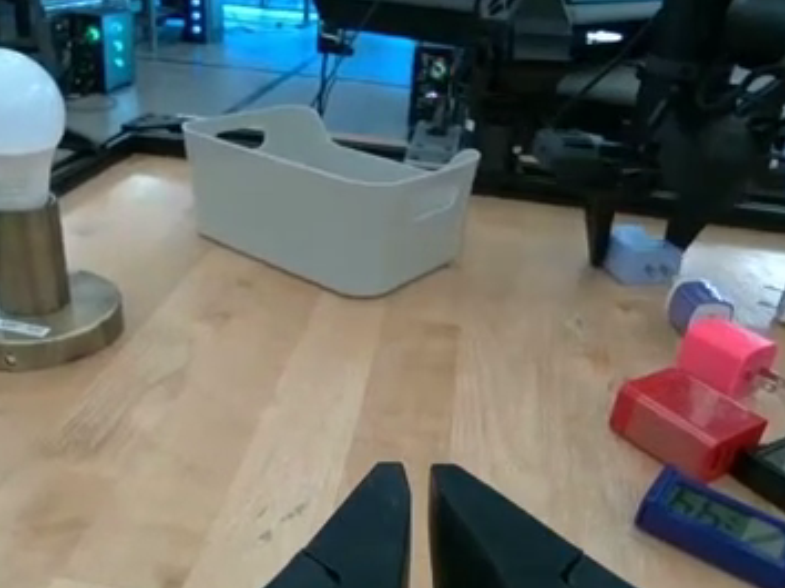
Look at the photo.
<question>tool tip to the bulb stand @ column 29, row 318, distance please
In mm, please. No need to be exact. Say it as you would aloud.</question>
<answer>Three hundred fifty-two millimetres.</answer>
<question>How much left-right adjustment before the fingers are lined up with the basket @ column 340, row 214? In mm, please. No need to be exact. Say it as you would aloud.</question>
<answer>Eighteen millimetres left.</answer>
<question>tcp to the basket @ column 340, row 214 along the approach axis, how far
In mm, please. No need to be exact. Say it as you would aloud.</question>
<answer>Three hundred seventy-five millimetres.</answer>
